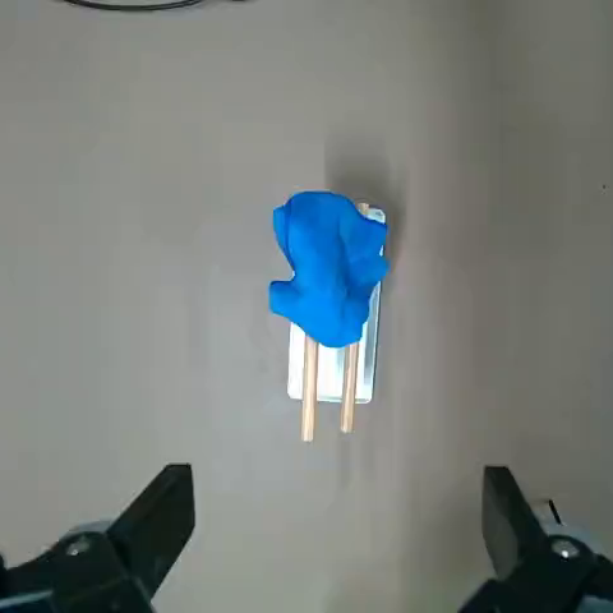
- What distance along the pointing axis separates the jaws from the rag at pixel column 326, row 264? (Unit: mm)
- Approximately 284mm.
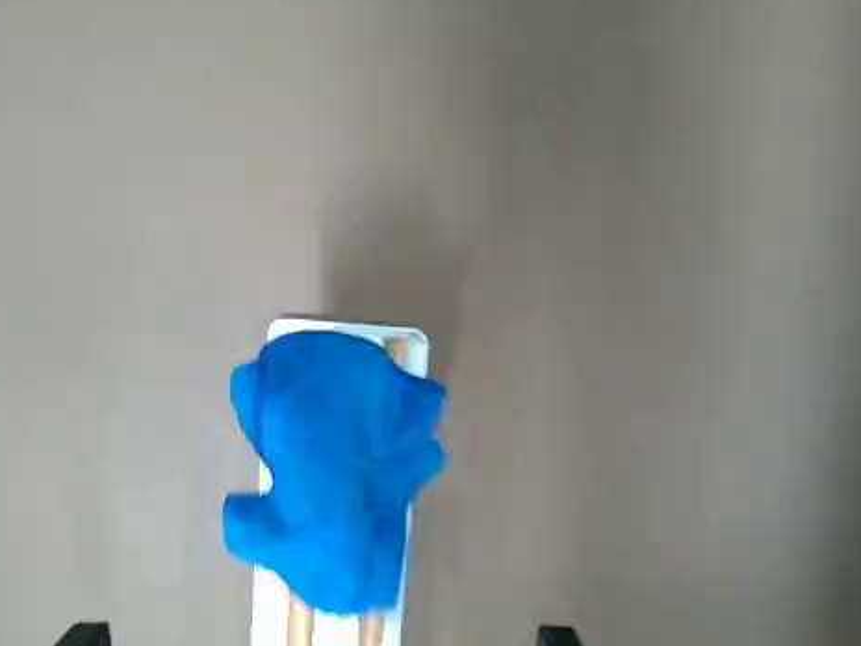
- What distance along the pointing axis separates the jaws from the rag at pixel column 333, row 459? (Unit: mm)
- Approximately 169mm.
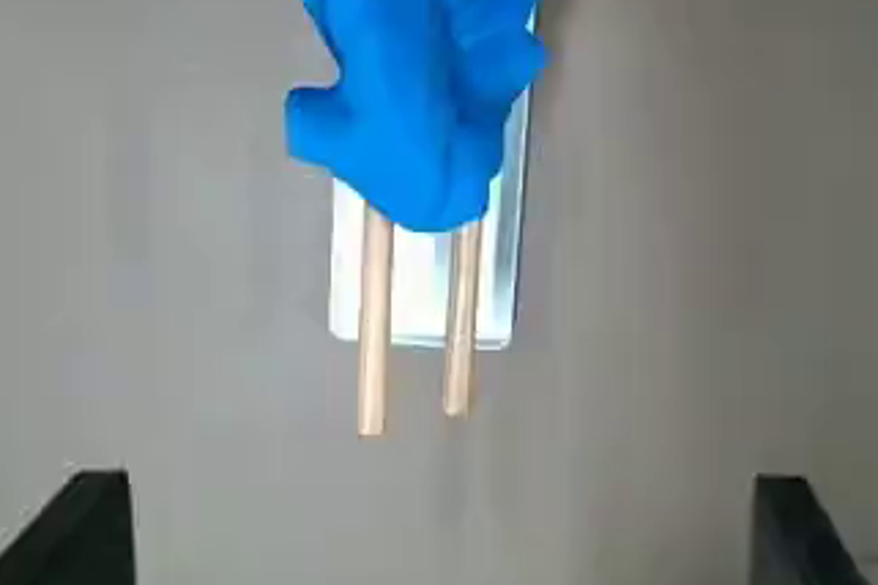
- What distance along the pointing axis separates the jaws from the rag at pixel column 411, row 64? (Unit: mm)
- Approximately 274mm.
